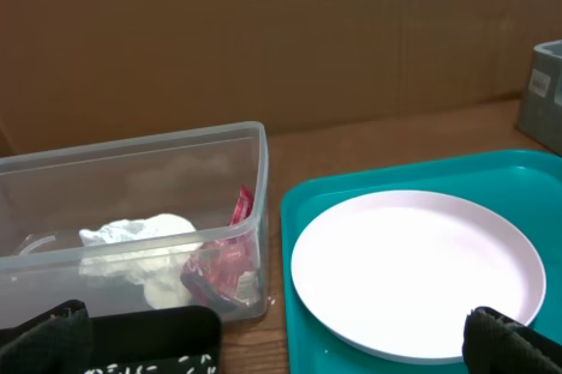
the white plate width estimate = 18.0 centimeters
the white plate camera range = 33.2 centimeters
